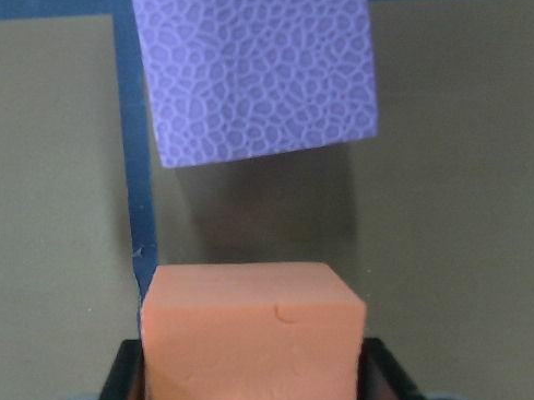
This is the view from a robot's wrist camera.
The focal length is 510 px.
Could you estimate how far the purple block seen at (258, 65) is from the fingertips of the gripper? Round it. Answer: That's about 9 cm.
